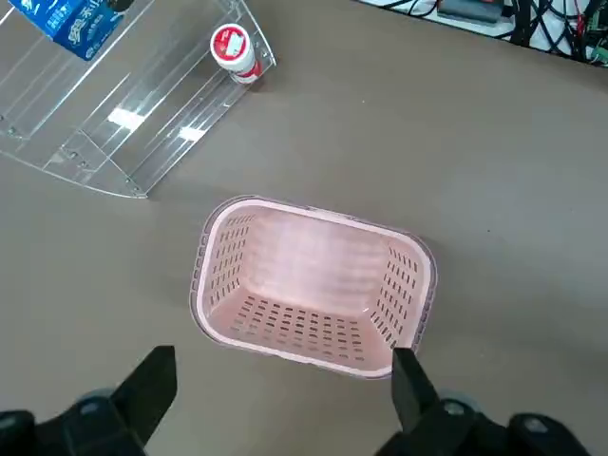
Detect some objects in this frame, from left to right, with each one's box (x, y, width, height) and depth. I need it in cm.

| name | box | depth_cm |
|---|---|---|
| clear acrylic rack | [0, 0, 276, 198] | 61.6 |
| blue snack package | [10, 0, 114, 61] | 37.2 |
| pink plastic basket | [191, 197, 245, 181] | 63.7 |
| white bottle | [210, 24, 51, 60] | 48.6 |

